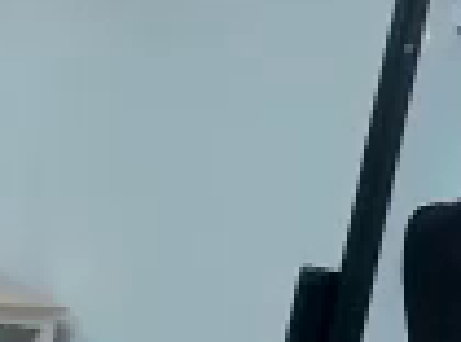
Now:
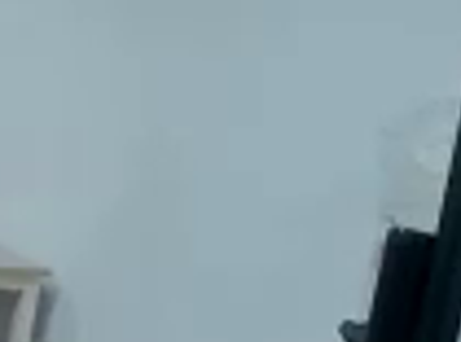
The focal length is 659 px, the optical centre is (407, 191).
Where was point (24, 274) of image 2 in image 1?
[41, 311]
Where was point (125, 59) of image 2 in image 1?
[136, 102]
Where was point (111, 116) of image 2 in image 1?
[124, 158]
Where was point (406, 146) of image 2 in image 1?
hidden
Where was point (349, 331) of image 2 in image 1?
out of view
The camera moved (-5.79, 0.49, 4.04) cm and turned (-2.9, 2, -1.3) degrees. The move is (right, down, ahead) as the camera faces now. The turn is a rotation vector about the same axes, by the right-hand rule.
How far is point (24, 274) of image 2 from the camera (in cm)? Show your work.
Same point in image 1: (41, 311)
Lens distortion: too large to triangulate
Depth by eye ≈ 194.9 cm
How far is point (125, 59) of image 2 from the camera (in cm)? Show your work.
Same point in image 1: (136, 102)
Lens distortion: too large to triangulate
Depth by eye ≈ 195.8 cm
